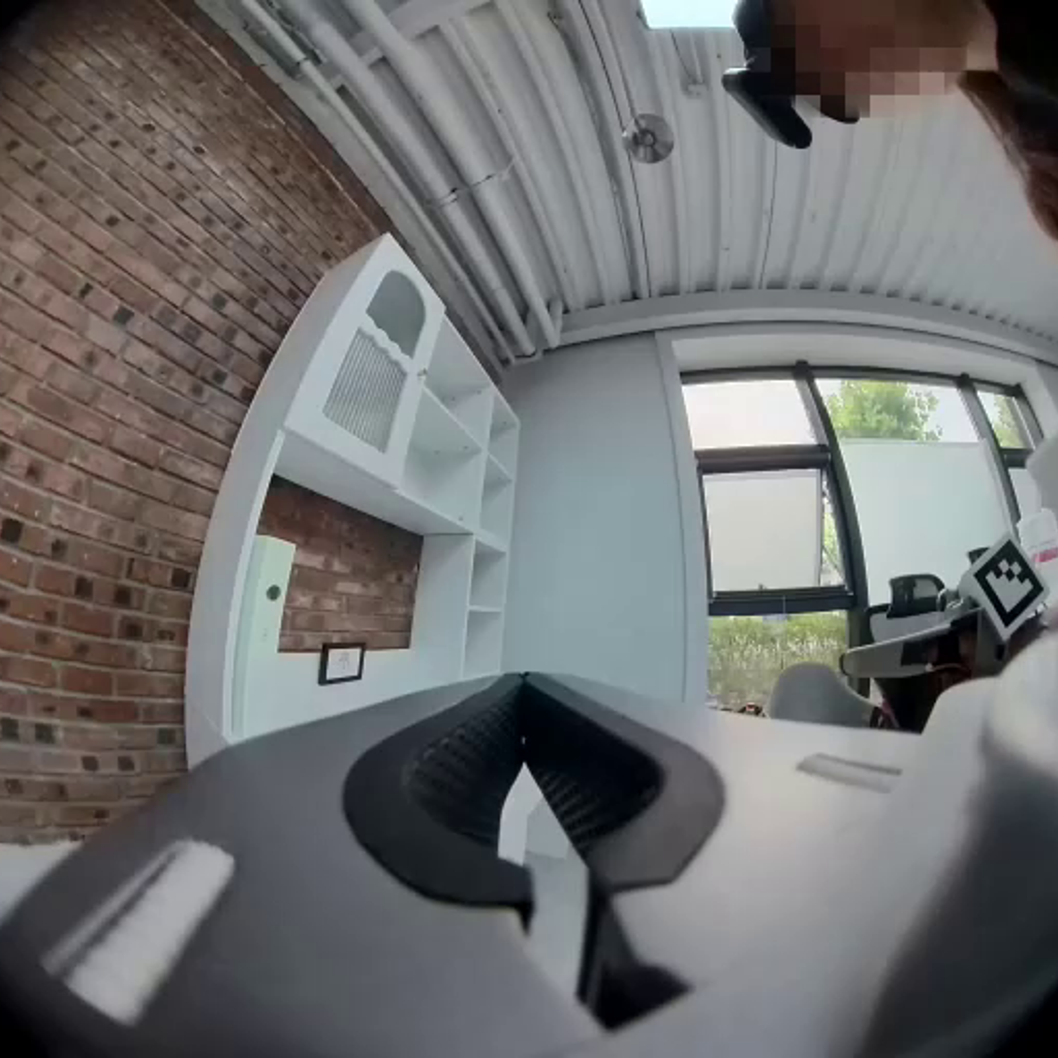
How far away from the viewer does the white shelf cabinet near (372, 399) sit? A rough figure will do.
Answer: 661 mm.
